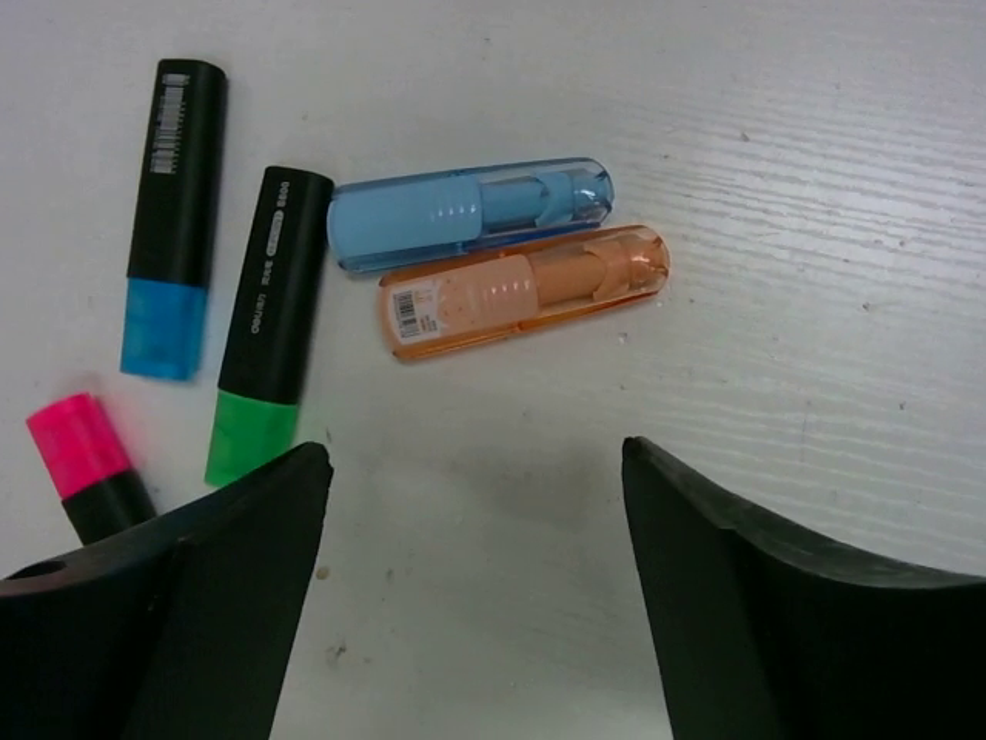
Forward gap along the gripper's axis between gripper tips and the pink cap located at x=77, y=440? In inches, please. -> approx. 1.4 in
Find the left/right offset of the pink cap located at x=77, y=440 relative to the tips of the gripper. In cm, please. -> left: 13.9 cm
